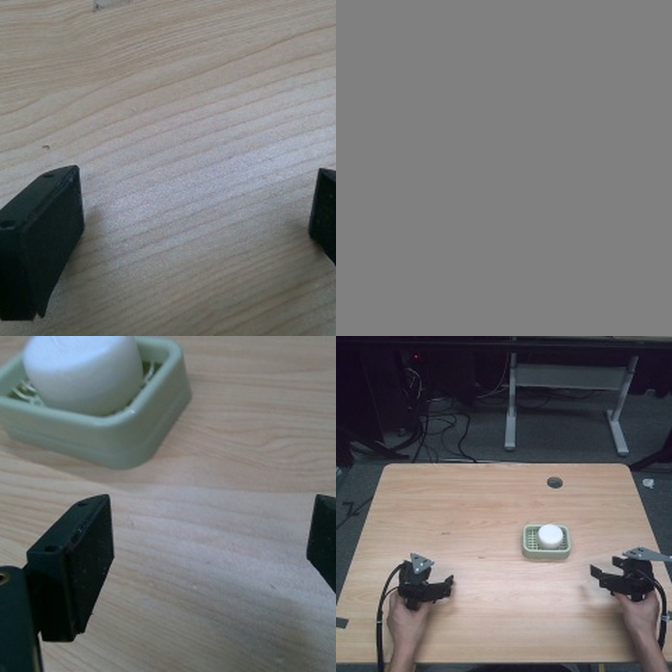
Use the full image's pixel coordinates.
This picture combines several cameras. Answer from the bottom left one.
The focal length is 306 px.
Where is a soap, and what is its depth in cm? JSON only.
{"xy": [82, 371], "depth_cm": 15.8}
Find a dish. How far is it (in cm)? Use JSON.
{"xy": [100, 434], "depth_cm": 16.1}
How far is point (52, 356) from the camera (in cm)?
16.3
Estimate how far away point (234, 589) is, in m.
0.132
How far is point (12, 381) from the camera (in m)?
0.207
